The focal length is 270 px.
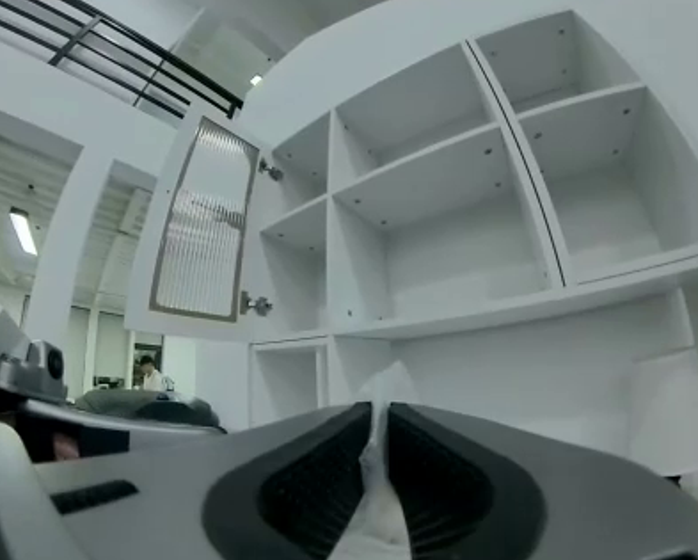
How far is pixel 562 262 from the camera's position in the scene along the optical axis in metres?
0.30

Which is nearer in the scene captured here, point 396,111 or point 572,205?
point 572,205

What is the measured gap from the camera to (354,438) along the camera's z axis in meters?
0.09

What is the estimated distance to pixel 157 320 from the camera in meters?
0.52

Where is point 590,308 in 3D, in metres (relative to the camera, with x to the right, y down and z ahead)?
(0.481, 0.059, 0.412)

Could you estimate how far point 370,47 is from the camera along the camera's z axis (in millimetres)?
1206

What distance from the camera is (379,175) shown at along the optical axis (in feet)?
1.81

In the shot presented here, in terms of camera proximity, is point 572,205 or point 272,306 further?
point 272,306

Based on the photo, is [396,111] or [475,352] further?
[396,111]

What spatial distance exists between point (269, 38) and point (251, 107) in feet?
6.74

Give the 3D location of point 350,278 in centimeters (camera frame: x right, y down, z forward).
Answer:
(0.4, -0.4, 61.2)

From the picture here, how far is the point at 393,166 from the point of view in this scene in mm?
524

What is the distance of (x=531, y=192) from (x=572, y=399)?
429mm

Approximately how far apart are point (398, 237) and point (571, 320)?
1.629ft

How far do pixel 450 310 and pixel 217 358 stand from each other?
1438mm

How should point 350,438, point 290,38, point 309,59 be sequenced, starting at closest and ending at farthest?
point 350,438
point 309,59
point 290,38

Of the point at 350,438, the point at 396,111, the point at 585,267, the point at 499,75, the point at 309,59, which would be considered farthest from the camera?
the point at 309,59

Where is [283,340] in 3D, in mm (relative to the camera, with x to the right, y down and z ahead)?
(-153, 139, 610)

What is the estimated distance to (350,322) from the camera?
1.887ft

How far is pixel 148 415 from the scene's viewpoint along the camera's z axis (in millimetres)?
738

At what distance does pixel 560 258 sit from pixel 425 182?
0.35m

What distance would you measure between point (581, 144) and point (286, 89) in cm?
197.8

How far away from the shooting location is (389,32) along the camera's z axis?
3.753ft
